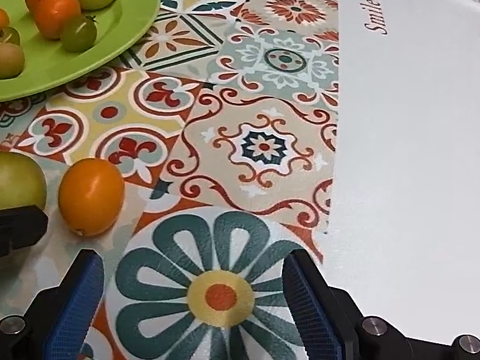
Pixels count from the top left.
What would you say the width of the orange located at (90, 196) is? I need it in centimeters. Looks like 3.1 cm.
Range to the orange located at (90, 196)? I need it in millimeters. Approximately 151 mm.
